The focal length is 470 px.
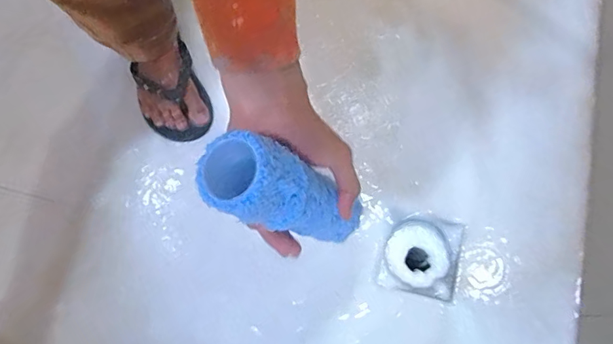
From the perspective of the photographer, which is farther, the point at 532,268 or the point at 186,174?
the point at 186,174

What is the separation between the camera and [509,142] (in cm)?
71.9

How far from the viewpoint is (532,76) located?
75.9 cm

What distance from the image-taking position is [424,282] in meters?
0.684

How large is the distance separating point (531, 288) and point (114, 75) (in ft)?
2.379

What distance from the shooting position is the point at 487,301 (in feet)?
2.168

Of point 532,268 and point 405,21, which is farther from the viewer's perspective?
point 405,21

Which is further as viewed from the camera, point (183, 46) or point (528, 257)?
point (183, 46)

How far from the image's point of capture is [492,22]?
2.651 ft

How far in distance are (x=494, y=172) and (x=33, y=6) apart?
0.791 metres

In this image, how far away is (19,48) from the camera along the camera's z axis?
775 millimetres

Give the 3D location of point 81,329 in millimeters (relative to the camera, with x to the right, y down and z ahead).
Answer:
(-320, 225, 665)

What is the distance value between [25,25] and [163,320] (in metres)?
0.537

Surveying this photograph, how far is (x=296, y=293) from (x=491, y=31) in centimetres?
54.8

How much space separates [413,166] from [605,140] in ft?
0.965

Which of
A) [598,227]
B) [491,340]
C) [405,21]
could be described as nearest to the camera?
[491,340]

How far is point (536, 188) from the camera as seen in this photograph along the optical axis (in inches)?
27.31

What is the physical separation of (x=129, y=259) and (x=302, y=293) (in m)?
0.272

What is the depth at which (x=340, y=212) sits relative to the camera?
1.343 ft

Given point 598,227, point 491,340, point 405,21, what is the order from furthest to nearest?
point 405,21, point 598,227, point 491,340

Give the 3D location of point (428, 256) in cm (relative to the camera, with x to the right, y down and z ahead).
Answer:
(18.2, 12.6, 69.8)

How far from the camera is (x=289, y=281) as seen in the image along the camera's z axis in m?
0.673

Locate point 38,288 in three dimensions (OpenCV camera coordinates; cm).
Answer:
(-39.3, 17.1, 68.6)
